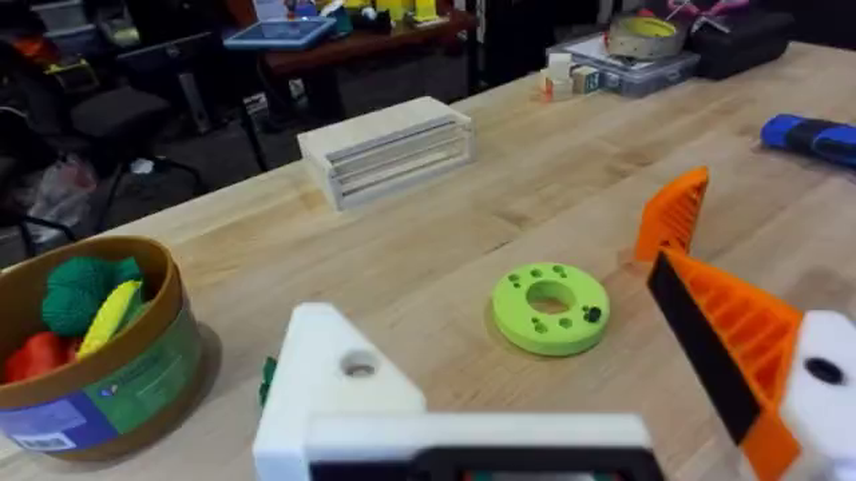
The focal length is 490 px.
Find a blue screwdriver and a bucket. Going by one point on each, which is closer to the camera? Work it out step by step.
Blue screwdriver: pixel (816, 138), depth ~ 51.1 cm
Bucket: pixel (84, 413), depth ~ 28.6 cm
Comparison: 28.6 < 51.1
Closer: bucket
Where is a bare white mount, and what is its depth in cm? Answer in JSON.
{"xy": [372, 154], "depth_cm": 55.2}
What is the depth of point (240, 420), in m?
0.343
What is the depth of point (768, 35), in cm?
71.8
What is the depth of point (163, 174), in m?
2.657
